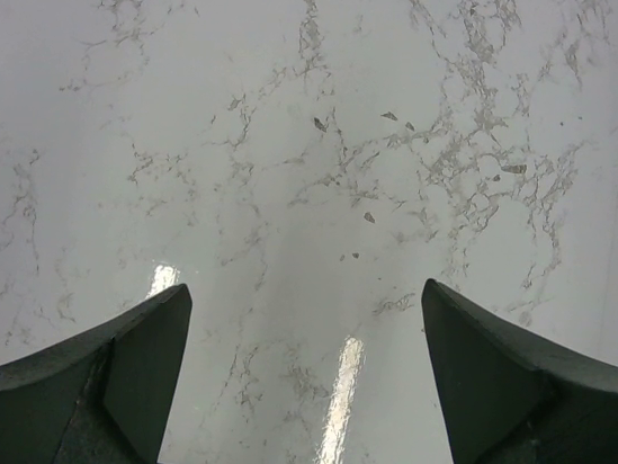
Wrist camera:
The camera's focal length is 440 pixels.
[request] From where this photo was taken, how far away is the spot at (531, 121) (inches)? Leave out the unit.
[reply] 16.1
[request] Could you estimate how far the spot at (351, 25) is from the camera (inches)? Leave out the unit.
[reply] 15.2
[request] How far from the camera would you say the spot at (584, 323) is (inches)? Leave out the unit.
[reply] 15.5
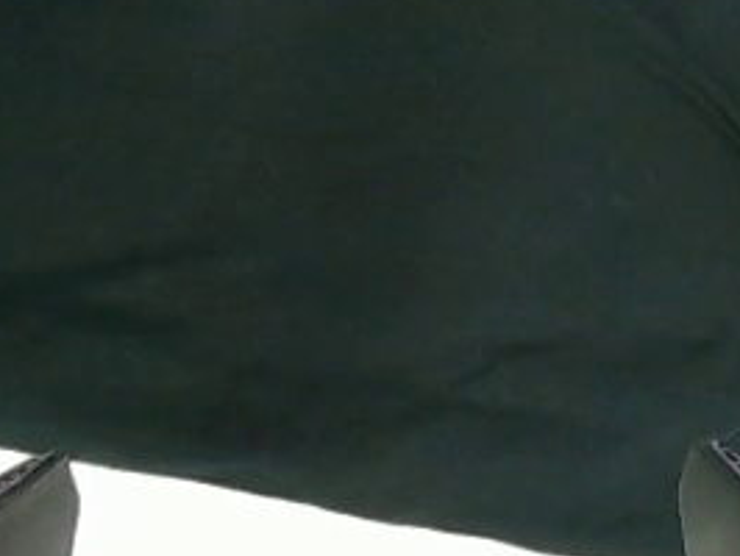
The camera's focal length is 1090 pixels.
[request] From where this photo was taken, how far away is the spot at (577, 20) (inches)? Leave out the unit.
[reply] 11.3
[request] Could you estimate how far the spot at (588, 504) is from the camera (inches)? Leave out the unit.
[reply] 12.9
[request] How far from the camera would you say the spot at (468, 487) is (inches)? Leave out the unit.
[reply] 12.1
